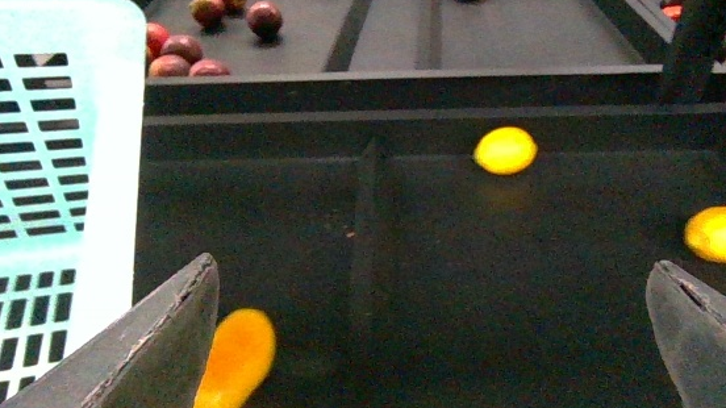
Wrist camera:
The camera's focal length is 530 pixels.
Tell me the horizontal and vertical moves to align the end effector with the elongated yellow-orange mango seen at (233, 371). Report lengths in centimetres.
14.2 cm to the left, then 30.8 cm down.
How far forward of the tool tip is the elongated yellow-orange mango seen at (233, 371), along the tool axis, in centimetres?
21.7 cm.
Align with the light teal slotted plastic basket seen at (48, 169): left or right?
Left.
how much further does the gripper need to advance to be level with the light teal slotted plastic basket seen at (48, 169)
Report lengths in centimetres.
21.9 cm.
